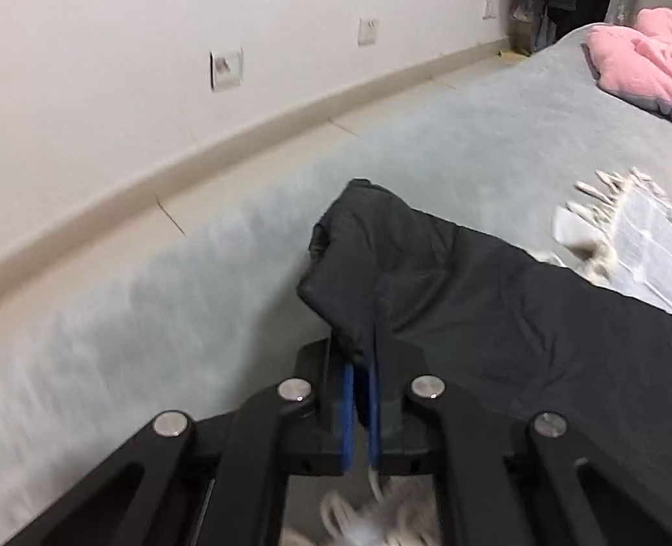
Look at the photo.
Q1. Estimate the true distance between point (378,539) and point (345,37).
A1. 45 in

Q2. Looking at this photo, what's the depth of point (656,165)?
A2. 14 in

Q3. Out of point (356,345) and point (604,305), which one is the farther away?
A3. point (604,305)

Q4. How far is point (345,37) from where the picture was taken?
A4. 38 in

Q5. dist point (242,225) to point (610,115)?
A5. 21 in

